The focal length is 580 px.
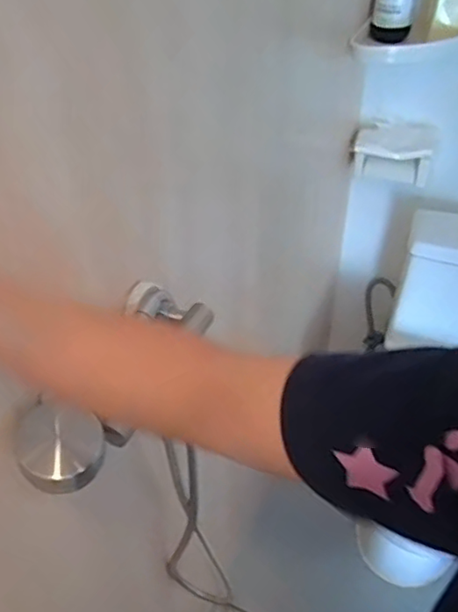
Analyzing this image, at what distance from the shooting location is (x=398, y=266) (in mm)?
1542

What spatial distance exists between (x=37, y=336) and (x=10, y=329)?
0.017 m

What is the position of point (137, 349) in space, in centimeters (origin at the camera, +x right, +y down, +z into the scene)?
(-5.4, 2.6, 33.6)

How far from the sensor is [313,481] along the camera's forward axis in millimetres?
315

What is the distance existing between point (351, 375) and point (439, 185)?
1306 millimetres

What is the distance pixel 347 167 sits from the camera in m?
1.404

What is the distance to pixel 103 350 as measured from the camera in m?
0.332

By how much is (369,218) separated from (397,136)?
0.225 meters

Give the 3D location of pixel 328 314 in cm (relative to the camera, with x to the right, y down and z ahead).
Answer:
(26.4, 3.0, 165.0)

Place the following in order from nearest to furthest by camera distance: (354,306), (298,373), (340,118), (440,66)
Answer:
(298,373) → (440,66) → (340,118) → (354,306)

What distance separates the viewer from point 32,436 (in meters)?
0.468

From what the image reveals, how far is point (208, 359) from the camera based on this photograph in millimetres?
347

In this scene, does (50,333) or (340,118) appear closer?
(50,333)

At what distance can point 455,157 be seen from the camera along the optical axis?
1.408 meters

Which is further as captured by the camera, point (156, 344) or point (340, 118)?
point (340, 118)

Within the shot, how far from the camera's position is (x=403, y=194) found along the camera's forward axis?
54.57 inches

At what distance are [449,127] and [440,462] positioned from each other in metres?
1.219

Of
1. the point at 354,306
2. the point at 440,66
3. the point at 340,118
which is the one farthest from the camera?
the point at 354,306

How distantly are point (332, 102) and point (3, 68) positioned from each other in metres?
0.947

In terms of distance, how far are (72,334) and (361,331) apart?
4.855 ft

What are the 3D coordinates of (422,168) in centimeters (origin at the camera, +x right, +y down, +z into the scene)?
(40.1, -28.6, 133.3)

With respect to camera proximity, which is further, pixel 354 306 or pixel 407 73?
pixel 354 306

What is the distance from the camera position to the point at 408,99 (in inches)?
50.73
